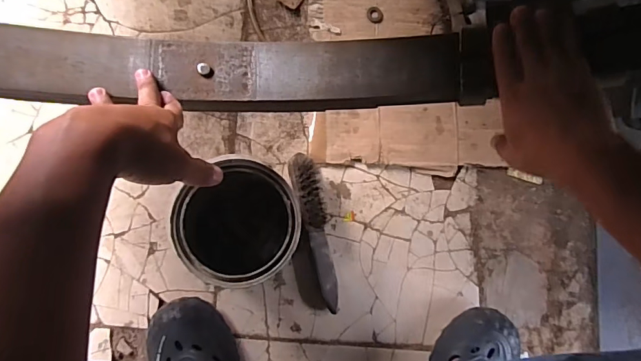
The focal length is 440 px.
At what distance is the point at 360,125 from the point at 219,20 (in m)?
0.286

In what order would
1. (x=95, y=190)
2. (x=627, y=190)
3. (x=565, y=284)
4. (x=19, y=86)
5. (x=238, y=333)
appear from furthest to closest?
(x=565, y=284) → (x=238, y=333) → (x=19, y=86) → (x=627, y=190) → (x=95, y=190)

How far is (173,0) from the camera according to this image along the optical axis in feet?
2.320

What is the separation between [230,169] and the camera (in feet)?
1.719

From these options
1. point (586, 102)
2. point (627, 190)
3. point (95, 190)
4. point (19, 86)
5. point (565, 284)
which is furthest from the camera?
point (565, 284)

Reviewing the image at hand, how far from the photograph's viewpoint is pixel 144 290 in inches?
25.36

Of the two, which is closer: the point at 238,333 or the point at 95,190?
the point at 95,190

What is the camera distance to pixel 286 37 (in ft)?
2.359

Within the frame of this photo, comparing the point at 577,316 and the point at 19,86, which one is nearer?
the point at 19,86

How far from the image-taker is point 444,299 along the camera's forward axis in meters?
0.674

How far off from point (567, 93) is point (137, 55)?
0.390 meters

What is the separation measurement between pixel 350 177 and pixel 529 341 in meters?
0.376

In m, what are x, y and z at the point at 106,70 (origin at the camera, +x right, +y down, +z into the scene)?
(-0.204, -0.105, 0.418)

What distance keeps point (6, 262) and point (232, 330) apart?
45.3 cm

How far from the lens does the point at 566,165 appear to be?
1.104ft

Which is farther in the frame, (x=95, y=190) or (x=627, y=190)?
(x=627, y=190)

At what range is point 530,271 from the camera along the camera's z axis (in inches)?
27.51

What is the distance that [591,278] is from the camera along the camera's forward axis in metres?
0.699

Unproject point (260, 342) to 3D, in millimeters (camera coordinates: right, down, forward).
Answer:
(-87, 236, 638)

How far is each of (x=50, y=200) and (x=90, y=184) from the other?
0.076 feet

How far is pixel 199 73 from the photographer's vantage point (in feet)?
1.432

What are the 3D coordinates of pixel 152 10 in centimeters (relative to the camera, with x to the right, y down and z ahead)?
(-27.0, -27.3, 70.1)

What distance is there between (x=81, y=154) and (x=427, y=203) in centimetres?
54.8
